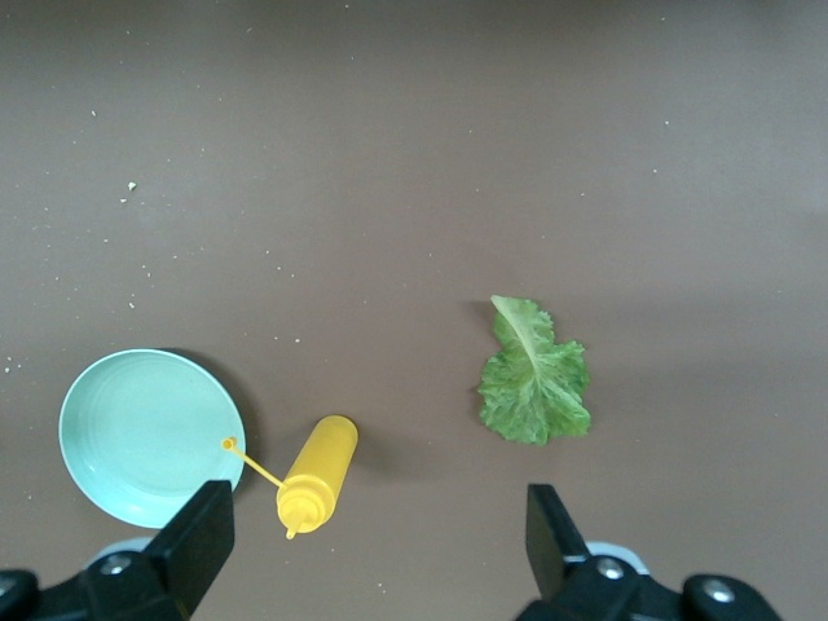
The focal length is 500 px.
1. Which side of the fingers is the leaf on, and how far over?
right: 13 cm
2. Based on this wrist cam shot, is the yellow squeeze bottle left of where the TCP is now? Write 1 for yes and 0 for no.
1
3. How far does the hand have to reach forward to get level with the leaf?
33 cm
4. how far till the fingertips are even with the yellow squeeze bottle
22 cm
